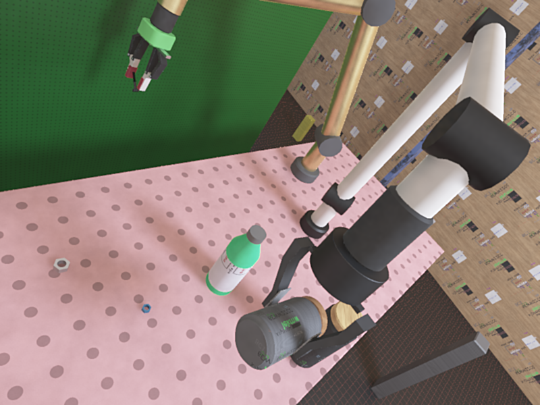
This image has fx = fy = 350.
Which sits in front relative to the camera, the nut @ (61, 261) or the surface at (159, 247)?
the nut @ (61, 261)

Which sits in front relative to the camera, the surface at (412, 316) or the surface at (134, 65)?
the surface at (134, 65)

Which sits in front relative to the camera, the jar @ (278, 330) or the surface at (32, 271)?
the jar @ (278, 330)

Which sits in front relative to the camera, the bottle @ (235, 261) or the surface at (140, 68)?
the bottle @ (235, 261)

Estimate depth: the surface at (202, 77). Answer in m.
1.11 metres

